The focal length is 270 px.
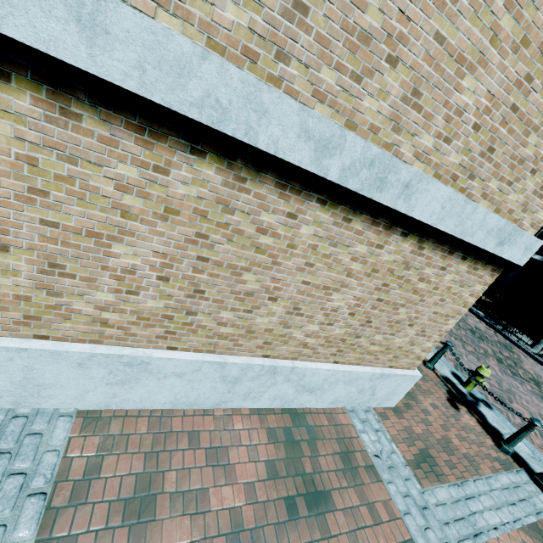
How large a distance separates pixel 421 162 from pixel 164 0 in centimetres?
236

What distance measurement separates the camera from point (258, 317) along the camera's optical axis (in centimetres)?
309

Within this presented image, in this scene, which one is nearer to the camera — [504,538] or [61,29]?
[61,29]

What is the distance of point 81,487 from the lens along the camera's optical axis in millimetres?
2424

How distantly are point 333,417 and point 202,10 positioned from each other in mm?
4876

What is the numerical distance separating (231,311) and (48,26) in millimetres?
2406

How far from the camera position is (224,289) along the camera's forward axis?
276 cm

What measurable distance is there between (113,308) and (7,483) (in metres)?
1.60

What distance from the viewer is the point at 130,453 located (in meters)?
2.79

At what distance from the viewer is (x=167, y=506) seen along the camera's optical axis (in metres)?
2.55

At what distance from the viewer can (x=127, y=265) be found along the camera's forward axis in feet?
7.70

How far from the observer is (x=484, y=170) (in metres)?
2.87

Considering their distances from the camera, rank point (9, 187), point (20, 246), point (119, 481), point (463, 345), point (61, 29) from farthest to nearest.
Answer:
point (463, 345)
point (119, 481)
point (20, 246)
point (9, 187)
point (61, 29)

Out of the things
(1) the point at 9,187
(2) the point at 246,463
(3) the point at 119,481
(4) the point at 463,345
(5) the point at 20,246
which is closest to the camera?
(1) the point at 9,187

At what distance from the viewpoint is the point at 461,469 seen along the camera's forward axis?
14.5 ft

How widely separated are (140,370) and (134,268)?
120 cm

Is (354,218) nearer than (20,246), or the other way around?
(20,246)

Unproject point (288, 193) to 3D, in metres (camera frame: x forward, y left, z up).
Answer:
(2.40, -0.15, 0.69)

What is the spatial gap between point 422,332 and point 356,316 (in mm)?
1397

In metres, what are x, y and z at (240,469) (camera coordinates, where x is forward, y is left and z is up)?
(3.07, 0.35, -2.24)

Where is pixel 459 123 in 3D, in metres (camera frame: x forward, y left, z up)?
(2.50, -1.73, 1.36)

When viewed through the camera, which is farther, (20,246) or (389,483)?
(389,483)

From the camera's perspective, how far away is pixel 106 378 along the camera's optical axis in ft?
9.23
